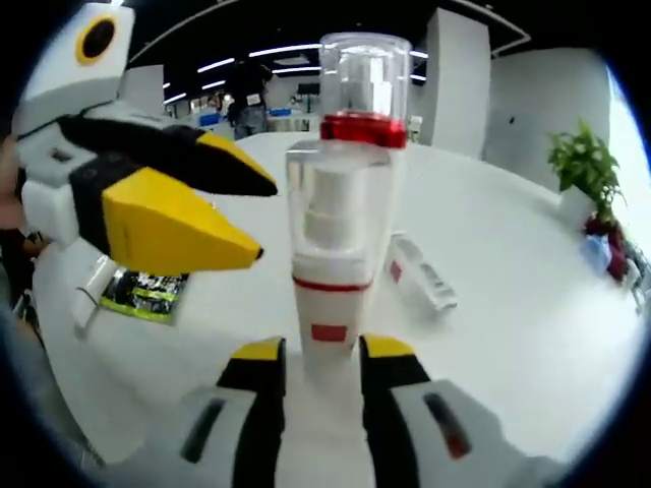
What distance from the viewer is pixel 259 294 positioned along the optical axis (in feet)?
0.537

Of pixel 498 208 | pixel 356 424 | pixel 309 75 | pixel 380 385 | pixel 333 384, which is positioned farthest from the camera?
pixel 309 75

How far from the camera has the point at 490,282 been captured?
17.0 centimetres

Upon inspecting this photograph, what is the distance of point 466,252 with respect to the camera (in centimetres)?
21.0

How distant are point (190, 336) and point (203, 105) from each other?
550.1 centimetres

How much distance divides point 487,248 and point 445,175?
1.035 ft

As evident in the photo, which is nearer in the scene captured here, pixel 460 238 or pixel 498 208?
pixel 460 238

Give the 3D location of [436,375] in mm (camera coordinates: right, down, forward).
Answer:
(74, 87, 105)

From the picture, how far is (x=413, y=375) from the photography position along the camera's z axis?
6.4 cm

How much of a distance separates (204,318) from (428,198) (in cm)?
35.6

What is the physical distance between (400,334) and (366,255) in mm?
101

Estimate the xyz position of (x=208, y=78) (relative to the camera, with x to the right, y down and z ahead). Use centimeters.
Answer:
(-271.0, -385.9, 332.6)

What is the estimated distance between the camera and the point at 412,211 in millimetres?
283

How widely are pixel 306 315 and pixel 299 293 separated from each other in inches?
0.47

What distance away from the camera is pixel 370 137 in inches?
2.87

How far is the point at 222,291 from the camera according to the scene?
0.163m

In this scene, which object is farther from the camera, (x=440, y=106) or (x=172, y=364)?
(x=440, y=106)

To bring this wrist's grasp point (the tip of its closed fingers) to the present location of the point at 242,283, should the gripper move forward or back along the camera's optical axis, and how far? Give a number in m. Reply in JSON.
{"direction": "forward", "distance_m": 0.044}

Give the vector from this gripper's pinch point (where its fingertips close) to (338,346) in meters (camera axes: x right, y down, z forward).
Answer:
(-0.004, -0.007, -0.037)

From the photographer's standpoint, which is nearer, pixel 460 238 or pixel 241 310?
pixel 241 310

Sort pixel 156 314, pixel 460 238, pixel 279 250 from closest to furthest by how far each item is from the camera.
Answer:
pixel 156 314, pixel 279 250, pixel 460 238

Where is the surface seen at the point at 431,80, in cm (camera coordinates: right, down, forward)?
(132.5, -198.6, 178.8)

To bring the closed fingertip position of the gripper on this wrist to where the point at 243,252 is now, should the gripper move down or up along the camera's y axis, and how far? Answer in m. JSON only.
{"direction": "up", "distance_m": 0.052}

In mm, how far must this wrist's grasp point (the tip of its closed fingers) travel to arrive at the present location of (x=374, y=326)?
29

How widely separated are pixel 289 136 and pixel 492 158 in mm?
2952

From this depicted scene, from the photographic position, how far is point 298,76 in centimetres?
440.8

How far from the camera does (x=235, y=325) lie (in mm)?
138
